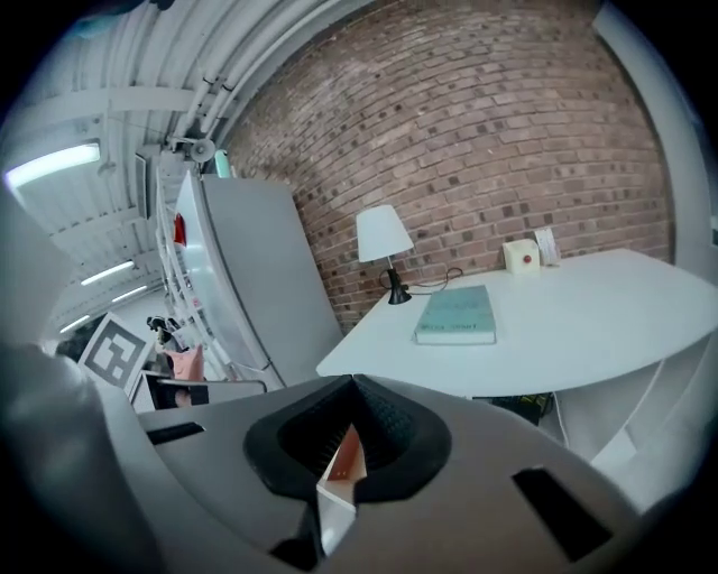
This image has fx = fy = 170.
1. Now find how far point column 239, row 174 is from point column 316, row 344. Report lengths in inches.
56 in
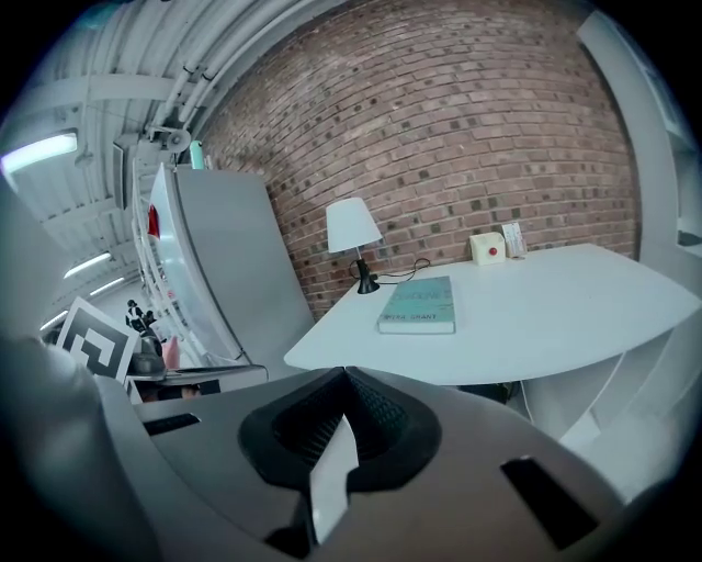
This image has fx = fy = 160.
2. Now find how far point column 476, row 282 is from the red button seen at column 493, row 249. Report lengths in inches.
7 in
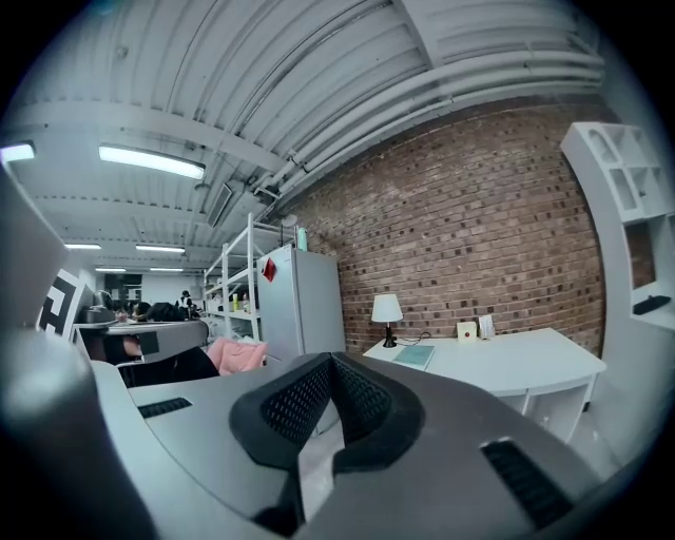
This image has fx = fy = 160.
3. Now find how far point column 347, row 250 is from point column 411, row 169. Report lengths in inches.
35 in
